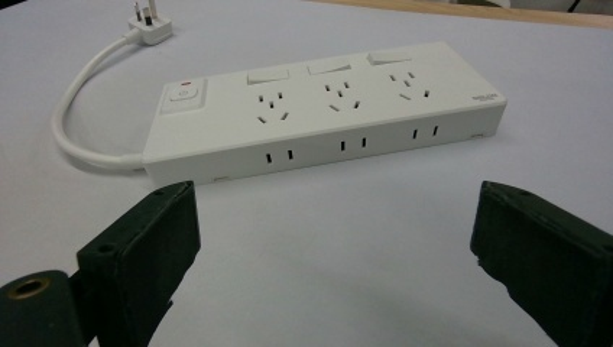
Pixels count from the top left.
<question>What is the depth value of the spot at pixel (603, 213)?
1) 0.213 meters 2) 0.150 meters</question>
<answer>2) 0.150 meters</answer>
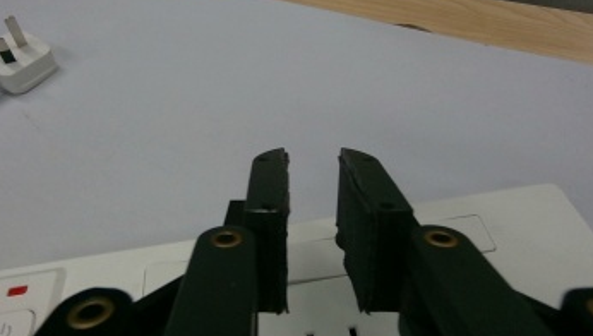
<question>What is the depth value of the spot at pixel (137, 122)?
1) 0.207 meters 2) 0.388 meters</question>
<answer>1) 0.207 meters</answer>
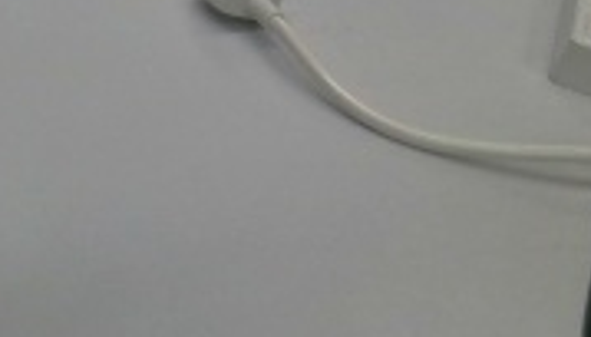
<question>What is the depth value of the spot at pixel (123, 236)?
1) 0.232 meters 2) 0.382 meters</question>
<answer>1) 0.232 meters</answer>
